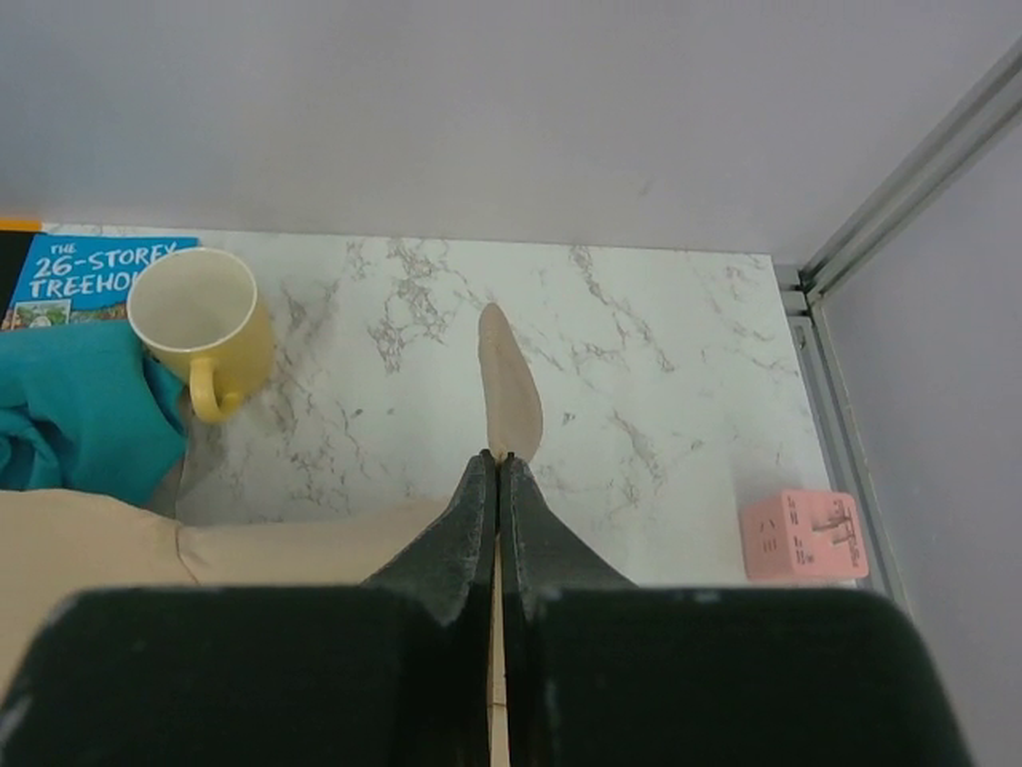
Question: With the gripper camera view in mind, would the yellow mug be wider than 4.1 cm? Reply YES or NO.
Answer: YES

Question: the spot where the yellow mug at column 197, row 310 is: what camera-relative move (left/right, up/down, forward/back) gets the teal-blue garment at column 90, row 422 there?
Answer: 5.0 cm right; 7.7 cm up; 3.9 cm forward

